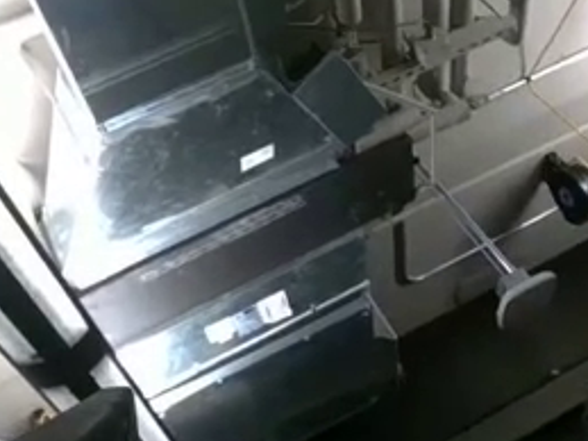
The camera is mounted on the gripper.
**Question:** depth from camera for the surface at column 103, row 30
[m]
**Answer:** 1.664 m

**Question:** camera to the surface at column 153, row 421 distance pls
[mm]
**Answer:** 2283 mm

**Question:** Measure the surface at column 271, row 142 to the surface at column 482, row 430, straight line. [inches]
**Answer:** 82.6 in

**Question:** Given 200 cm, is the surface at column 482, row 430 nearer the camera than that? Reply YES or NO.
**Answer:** NO

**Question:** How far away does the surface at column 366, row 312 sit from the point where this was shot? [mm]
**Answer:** 3313 mm

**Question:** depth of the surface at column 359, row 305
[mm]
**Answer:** 3235 mm

